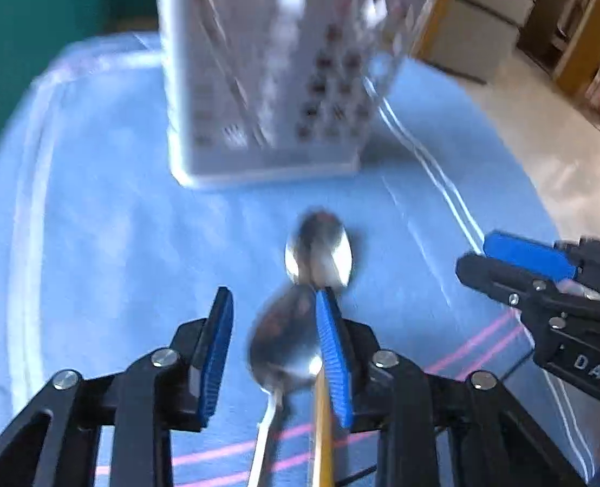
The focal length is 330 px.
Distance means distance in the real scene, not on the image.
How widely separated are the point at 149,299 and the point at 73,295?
0.148 ft

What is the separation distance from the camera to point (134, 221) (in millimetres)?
189

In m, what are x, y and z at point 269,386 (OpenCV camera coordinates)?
(-0.014, 0.072, 0.156)

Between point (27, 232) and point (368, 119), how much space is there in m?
0.239

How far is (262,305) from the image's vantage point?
0.182 meters

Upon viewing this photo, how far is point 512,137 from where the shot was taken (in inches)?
60.65

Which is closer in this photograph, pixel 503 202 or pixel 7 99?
pixel 503 202

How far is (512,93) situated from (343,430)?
8.984 ft

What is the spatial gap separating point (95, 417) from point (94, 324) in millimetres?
107

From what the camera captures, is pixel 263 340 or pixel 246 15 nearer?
pixel 246 15

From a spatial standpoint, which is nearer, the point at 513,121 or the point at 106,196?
the point at 106,196

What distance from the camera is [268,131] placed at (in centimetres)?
19.6

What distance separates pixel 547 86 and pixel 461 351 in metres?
4.141

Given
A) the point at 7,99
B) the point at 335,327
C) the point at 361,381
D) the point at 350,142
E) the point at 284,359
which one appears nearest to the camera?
the point at 361,381

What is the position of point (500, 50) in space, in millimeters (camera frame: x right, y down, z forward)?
(1322, -1180, 1587)

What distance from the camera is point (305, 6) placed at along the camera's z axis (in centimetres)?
12.6

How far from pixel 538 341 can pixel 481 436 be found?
0.079 metres

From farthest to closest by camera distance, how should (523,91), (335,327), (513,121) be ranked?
(523,91) → (513,121) → (335,327)

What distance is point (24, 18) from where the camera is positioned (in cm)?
48.7

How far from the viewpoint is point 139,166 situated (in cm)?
21.2

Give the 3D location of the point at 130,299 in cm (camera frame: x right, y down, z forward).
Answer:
(-9.0, 3.2, 16.3)

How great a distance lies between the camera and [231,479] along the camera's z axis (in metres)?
0.126

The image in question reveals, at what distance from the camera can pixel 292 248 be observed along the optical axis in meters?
0.194
